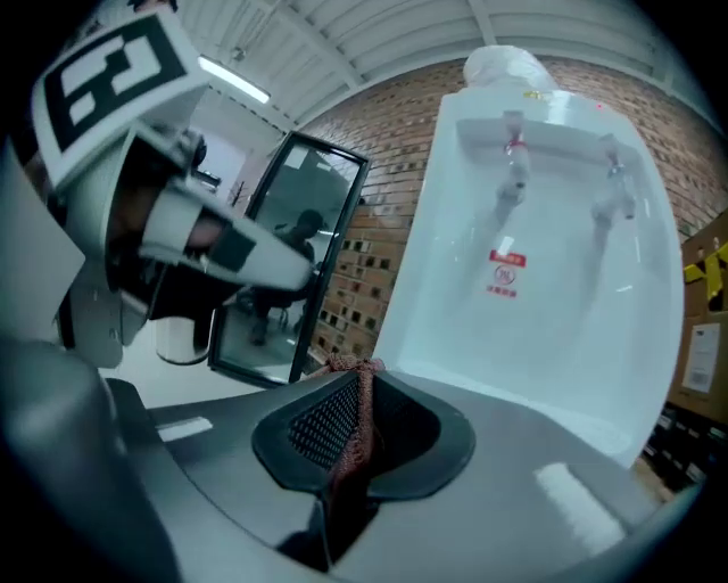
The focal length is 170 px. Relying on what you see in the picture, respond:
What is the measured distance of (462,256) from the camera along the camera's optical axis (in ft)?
0.517

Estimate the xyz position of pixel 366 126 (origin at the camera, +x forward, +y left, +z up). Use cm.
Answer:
(95.7, 0.8, 112.8)

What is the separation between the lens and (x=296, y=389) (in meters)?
0.072

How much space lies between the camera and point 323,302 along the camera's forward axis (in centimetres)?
82.4

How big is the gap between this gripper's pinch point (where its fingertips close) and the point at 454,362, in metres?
0.096

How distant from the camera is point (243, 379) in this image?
1.753 ft

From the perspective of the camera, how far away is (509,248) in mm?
135

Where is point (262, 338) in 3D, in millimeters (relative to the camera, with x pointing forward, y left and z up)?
(571, 397, -198)

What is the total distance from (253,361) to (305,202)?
0.648 m

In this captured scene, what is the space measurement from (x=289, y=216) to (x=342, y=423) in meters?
0.665

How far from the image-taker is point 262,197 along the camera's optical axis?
21.21 inches

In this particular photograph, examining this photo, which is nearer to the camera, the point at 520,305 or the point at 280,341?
the point at 520,305

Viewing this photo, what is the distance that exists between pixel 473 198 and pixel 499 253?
0.069 metres

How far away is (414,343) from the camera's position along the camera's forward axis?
15.0cm

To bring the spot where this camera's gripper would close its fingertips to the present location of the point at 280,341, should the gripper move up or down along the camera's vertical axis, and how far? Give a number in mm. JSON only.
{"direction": "down", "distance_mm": 153}

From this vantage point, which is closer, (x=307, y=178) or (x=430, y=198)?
(x=430, y=198)

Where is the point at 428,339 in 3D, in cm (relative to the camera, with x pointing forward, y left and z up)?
(15.9, -5.9, -5.3)

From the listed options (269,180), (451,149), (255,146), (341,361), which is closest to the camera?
(341,361)

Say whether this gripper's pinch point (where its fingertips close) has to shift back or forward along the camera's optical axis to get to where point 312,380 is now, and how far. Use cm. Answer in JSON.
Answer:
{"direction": "back", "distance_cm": 2.1}

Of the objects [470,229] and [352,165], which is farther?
[352,165]

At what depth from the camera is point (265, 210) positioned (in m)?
0.555

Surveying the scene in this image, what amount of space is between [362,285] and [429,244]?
57.0 cm

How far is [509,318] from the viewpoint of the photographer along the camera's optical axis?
0.125 m

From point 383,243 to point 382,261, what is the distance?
79 millimetres

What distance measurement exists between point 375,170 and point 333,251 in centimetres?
55.1

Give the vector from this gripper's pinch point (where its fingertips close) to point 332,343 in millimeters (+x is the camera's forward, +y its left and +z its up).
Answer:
(638, 152, -205)

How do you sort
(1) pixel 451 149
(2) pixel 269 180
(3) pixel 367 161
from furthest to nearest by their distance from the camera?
(3) pixel 367 161
(2) pixel 269 180
(1) pixel 451 149
